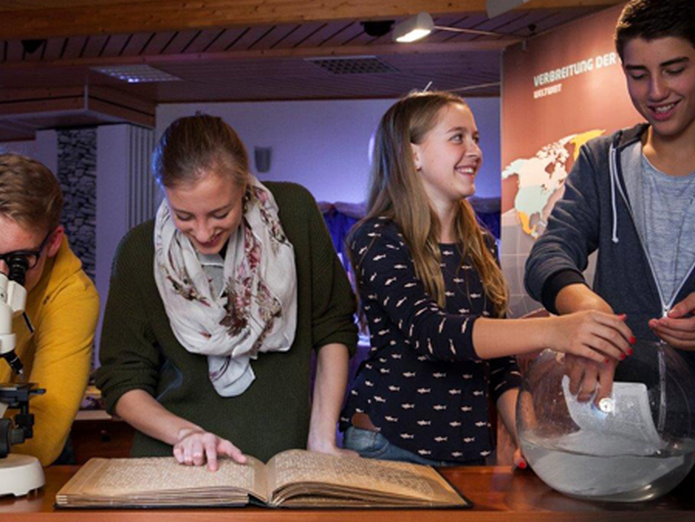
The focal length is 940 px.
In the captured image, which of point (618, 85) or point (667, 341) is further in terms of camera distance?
point (618, 85)

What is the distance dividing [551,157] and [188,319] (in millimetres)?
4311

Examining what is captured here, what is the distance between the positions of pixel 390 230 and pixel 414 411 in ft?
1.42

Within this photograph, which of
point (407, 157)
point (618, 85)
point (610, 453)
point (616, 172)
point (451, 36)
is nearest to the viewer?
point (610, 453)

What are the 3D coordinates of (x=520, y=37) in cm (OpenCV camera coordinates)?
(126, -162, 686)

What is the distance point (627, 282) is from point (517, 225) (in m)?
4.38

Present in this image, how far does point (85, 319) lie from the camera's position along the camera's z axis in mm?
2066

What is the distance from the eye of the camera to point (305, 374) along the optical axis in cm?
231

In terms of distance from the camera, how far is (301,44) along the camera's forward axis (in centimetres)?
794

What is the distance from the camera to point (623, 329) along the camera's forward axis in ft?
4.98

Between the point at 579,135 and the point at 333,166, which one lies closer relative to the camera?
the point at 579,135

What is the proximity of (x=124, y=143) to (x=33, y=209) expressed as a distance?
29.8ft

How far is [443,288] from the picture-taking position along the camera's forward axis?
220cm

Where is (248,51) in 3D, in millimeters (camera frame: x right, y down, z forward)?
(-849, -1790, 8030)

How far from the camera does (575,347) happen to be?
1.54m

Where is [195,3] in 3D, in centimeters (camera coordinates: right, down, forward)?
(-112, -190, 690)

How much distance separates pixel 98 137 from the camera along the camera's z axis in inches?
425

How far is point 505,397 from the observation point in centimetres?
230

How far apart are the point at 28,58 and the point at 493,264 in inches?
291

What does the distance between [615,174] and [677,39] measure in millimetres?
295

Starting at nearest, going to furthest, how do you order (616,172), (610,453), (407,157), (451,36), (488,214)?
(610,453)
(616,172)
(407,157)
(451,36)
(488,214)

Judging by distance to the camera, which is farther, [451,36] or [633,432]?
[451,36]

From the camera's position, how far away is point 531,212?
20.0 ft
